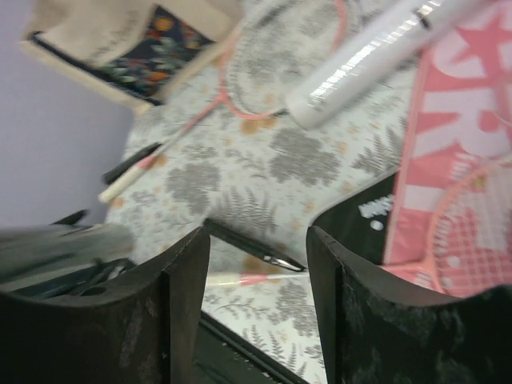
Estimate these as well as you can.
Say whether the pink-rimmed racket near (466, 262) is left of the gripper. No
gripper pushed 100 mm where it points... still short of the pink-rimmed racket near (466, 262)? No
